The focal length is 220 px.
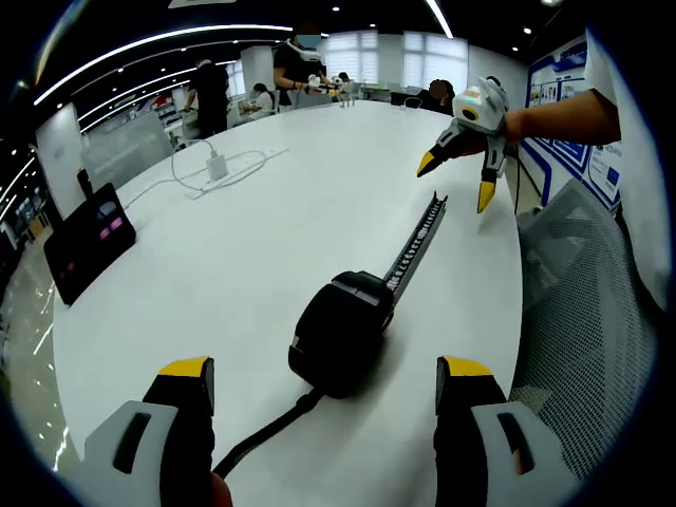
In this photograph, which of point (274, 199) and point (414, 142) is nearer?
point (274, 199)

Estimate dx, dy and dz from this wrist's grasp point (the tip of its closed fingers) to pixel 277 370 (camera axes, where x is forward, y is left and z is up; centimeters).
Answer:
(5.6, 5.1, -4.0)

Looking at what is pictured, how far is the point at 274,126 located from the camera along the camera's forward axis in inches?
32.92

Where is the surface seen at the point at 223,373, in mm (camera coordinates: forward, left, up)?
(166, 99, -107)

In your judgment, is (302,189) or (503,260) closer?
(503,260)

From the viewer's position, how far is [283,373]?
0.170 meters

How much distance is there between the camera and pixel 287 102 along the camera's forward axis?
4.236 feet

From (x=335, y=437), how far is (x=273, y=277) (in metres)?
0.178

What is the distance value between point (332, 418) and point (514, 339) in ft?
0.676

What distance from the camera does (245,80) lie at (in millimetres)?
4097

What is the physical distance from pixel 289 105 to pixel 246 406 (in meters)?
1.660

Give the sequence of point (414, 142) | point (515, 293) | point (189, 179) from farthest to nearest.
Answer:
point (414, 142), point (189, 179), point (515, 293)

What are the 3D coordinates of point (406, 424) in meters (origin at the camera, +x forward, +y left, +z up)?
(0.134, -0.059, -0.134)

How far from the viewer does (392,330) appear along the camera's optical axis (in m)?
0.197

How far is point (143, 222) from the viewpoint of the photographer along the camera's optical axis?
35.2cm

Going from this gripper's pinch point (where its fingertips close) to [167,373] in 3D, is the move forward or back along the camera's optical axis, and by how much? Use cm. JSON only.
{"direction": "back", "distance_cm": 4.4}

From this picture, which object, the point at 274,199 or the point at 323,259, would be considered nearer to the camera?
the point at 323,259

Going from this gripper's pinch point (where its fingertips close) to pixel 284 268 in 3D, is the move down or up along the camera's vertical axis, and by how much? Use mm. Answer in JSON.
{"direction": "up", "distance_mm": 44}

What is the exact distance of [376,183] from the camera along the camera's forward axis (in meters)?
0.399

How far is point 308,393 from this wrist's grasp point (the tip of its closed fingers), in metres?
0.065

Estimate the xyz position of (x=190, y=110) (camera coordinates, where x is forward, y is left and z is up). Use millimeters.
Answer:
(2094, 1926, 1978)

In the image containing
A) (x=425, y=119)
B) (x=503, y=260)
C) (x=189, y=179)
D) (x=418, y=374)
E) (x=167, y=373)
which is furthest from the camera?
(x=425, y=119)

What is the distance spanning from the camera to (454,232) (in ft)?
0.964

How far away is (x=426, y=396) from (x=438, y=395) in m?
0.089

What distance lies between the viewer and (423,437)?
12.3 centimetres

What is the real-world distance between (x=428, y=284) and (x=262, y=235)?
0.222 meters

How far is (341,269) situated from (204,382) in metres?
0.193
